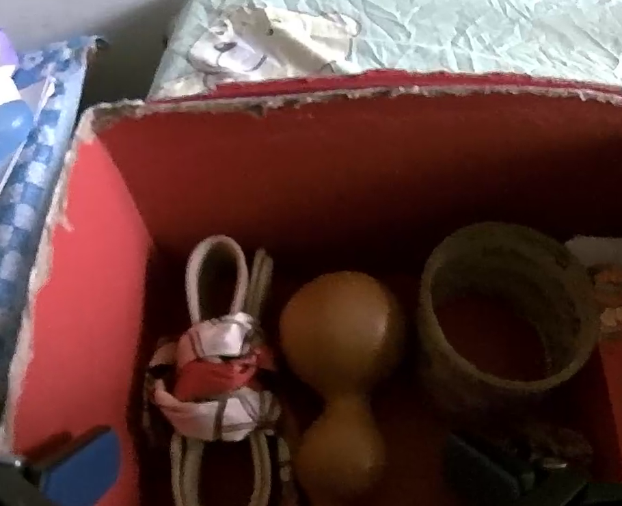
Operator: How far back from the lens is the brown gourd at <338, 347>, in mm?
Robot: From the viewpoint of this photo, the brown gourd at <338, 347> is 202 mm away.
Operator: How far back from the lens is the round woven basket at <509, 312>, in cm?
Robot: Looking through the camera, the round woven basket at <509, 312> is about 25.1 cm away.
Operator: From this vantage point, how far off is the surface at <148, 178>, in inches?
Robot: Relative to the camera, the surface at <148, 178> sits at a depth of 8.1 in.
